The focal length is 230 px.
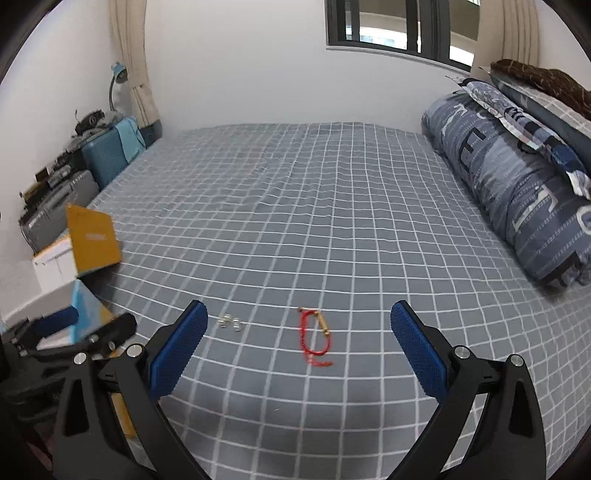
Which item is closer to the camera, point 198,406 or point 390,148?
point 198,406

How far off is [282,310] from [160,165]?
33.93 inches

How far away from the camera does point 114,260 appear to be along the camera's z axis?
15.05 inches

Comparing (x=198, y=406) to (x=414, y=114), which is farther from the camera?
(x=414, y=114)

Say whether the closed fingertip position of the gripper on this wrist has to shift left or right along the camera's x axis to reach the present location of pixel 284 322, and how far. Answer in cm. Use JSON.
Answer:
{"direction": "left", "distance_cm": 2.7}

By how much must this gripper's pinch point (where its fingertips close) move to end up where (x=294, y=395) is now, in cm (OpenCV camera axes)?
(-1.0, 15.7, 10.7)

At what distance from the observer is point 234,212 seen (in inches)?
21.78

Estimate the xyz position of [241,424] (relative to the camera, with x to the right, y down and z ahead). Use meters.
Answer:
(-0.074, 0.225, 0.204)

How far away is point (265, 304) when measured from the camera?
1.144 ft

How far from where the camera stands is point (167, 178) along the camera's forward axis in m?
0.73

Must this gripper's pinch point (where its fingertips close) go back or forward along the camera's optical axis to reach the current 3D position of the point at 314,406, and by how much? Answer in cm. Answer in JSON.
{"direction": "forward", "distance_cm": 9.5}

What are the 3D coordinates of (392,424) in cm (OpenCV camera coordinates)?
(11.3, 22.9, 19.6)

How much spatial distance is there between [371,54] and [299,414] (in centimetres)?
115.8

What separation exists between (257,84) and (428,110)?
78.9 centimetres

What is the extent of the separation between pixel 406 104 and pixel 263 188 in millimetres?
772

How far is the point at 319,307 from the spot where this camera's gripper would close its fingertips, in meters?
0.23

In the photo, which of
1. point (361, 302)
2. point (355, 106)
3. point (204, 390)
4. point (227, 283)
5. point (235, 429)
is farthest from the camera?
point (355, 106)

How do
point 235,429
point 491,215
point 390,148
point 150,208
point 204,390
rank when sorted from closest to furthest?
point 235,429 < point 204,390 < point 491,215 < point 150,208 < point 390,148

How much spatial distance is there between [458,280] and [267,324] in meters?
0.36

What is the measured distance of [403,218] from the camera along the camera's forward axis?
1.715 ft

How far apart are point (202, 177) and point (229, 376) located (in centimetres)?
66.2

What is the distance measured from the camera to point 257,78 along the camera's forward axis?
33.12 inches

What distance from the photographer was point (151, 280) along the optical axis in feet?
1.24

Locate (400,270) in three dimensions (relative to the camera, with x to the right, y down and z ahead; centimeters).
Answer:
(18.5, 5.6, 39.8)

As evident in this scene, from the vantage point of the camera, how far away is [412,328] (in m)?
0.09

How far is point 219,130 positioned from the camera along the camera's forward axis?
0.95 metres
